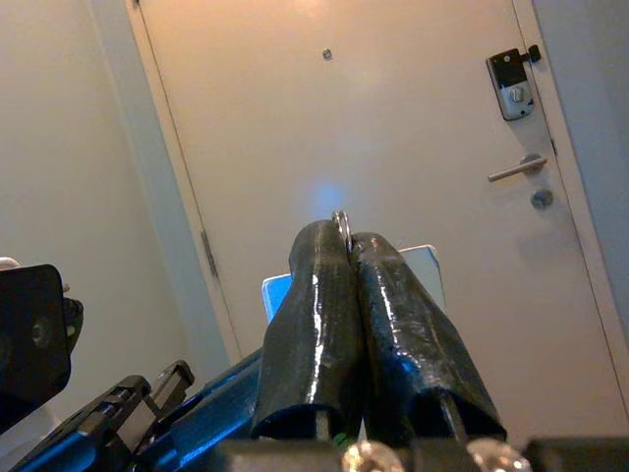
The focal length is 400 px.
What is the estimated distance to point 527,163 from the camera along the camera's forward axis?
2.959 feet

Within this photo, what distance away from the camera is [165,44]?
105.6cm

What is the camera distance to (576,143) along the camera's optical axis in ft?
2.896

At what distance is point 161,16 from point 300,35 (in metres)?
0.385

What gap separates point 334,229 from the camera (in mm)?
88

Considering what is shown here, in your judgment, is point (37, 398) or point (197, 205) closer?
point (37, 398)

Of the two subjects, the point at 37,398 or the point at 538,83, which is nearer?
the point at 37,398

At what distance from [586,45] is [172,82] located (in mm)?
983

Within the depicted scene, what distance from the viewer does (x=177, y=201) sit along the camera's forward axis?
3.474ft

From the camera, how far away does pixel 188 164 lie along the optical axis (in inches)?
41.62

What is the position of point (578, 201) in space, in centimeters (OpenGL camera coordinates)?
(59.2, 6.8, -89.0)

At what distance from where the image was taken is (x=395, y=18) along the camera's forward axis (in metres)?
0.944

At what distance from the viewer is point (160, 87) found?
1.057 metres

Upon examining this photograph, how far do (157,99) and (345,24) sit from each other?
524 mm

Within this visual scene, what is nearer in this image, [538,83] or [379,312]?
[379,312]

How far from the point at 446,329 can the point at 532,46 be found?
103.8 cm

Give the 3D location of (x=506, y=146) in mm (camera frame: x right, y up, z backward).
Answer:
(442, 197, -915)
